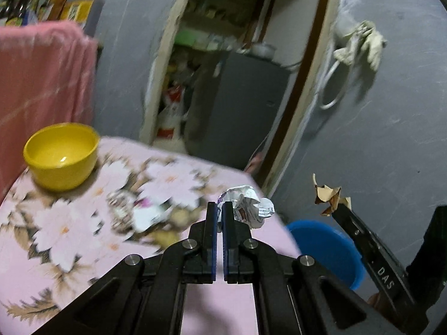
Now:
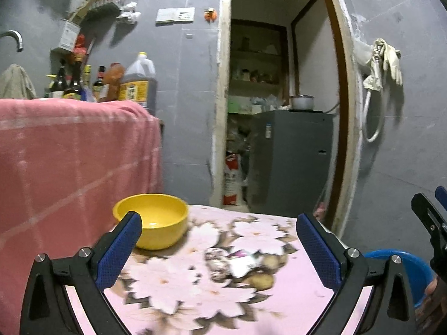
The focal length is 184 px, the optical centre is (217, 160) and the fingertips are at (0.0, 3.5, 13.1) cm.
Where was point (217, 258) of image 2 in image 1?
[120, 204]
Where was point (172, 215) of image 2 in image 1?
[82, 150]
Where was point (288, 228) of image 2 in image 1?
[209, 177]
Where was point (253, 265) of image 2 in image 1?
[158, 219]
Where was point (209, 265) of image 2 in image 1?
[112, 212]
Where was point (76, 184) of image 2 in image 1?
out of view
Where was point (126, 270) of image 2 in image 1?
[32, 217]
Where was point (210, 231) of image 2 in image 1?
[120, 170]
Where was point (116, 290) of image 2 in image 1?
[21, 241]
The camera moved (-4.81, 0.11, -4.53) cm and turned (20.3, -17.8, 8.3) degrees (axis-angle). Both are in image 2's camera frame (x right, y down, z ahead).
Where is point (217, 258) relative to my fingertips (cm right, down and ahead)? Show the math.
Same point in image 1: (120, 204)
Lens distortion: too large to triangulate
Depth ~ 25.1 cm
Right of the camera ~ 0.1 cm
Down from the camera ~ 14.8 cm
From the fingertips = (right, down, depth) - fingertips = (0.1, 14.8, 25.1) - (0.0, 3.5, 13.1) = (0.1, 11.3, 12.0) cm
Between the fingers? no
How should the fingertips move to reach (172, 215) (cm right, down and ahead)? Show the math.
Same point in image 1: (82, 150)
Lens distortion: too large to triangulate
Depth ~ 36.3 cm
Right of the camera ~ -9.4 cm
Down from the camera ~ 11.5 cm
From the fingertips = (right, down, depth) - fingertips = (-9.4, 11.5, 36.3) - (0.0, 3.5, 13.1) = (-9.4, 8.0, 23.2) cm
Between the fingers? no
